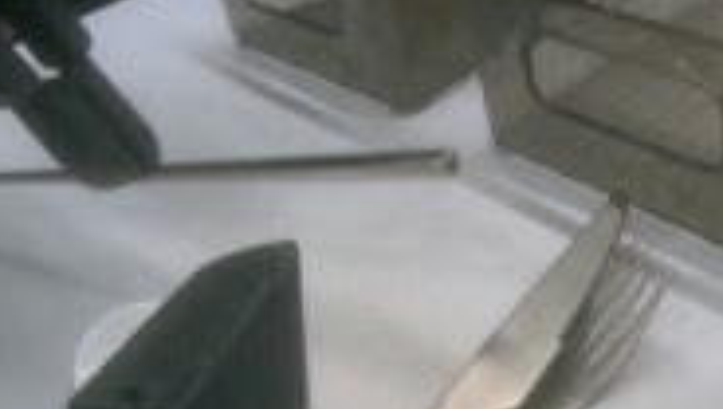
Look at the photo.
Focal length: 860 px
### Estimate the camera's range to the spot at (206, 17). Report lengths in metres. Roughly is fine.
0.52

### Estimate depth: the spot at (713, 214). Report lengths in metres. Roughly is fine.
0.26

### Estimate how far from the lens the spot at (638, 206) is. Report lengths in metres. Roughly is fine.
0.29

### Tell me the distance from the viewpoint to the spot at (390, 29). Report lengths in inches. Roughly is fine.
14

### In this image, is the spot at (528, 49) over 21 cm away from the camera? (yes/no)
yes

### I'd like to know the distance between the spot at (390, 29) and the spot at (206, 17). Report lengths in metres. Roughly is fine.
0.19

